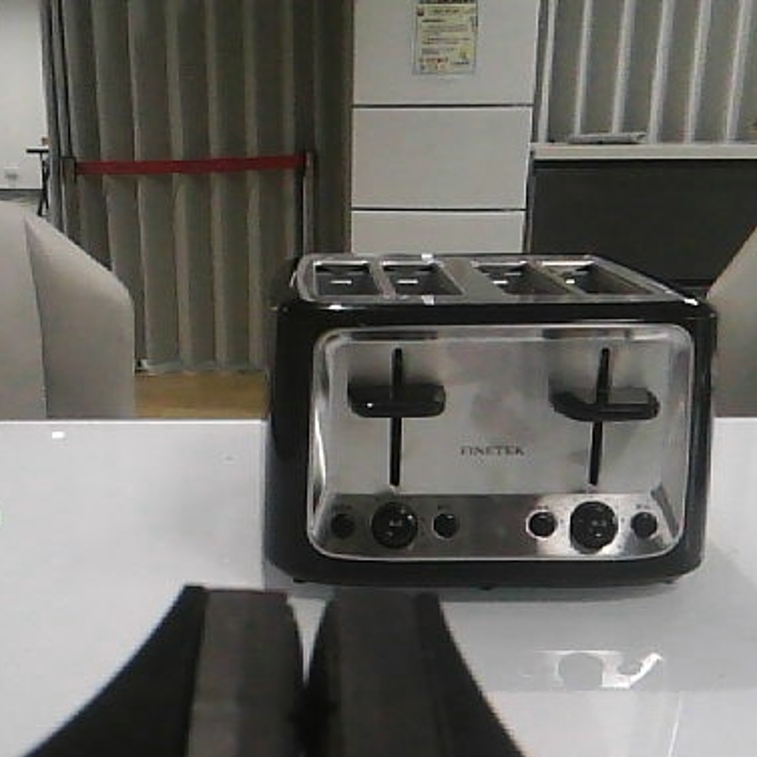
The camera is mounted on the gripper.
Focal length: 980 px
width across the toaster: 25.4 centimeters
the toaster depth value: 56.1 centimeters
